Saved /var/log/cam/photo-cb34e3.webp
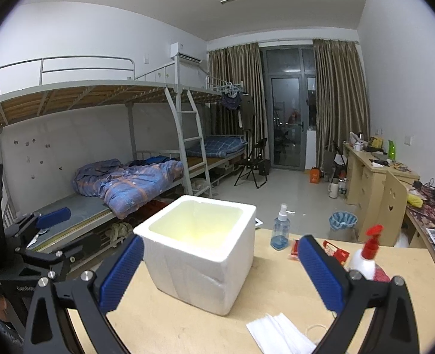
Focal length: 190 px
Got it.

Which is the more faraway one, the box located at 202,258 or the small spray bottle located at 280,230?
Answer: The small spray bottle.
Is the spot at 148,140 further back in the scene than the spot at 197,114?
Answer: Yes.
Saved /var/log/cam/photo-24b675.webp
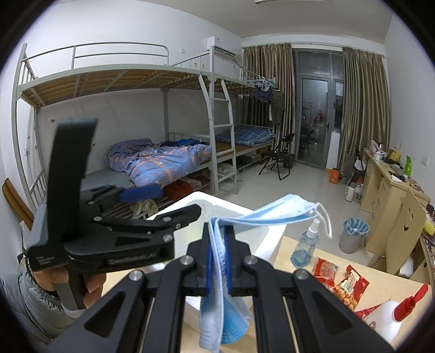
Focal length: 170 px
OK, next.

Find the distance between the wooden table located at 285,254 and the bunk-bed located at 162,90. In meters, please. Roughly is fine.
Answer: Approx. 2.6m.
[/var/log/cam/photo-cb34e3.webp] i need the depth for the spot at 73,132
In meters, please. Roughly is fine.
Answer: Approx. 1.7m.
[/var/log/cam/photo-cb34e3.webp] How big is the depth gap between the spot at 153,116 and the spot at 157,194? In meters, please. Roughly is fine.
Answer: Approx. 1.2m.
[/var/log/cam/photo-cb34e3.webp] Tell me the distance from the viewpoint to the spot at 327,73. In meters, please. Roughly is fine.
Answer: Approx. 2.6m.
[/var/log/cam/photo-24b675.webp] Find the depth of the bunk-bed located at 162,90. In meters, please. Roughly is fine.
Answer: Approx. 2.1m.
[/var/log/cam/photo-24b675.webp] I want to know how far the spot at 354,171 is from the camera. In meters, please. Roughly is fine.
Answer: Approx. 2.1m.
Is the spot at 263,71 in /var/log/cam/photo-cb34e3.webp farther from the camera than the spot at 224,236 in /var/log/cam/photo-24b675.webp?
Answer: Yes.
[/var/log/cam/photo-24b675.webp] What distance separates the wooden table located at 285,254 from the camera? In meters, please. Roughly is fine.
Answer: Approx. 0.4m.
